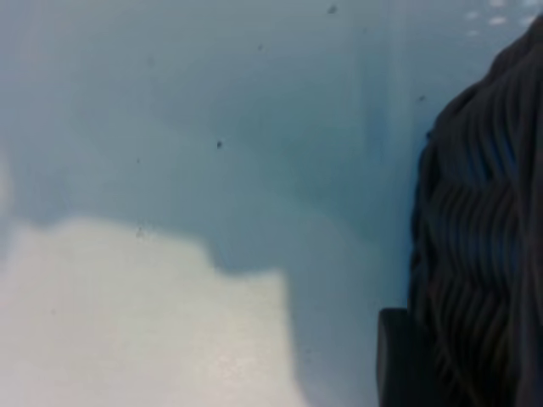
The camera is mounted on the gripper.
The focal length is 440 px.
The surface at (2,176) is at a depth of 10.6 cm.
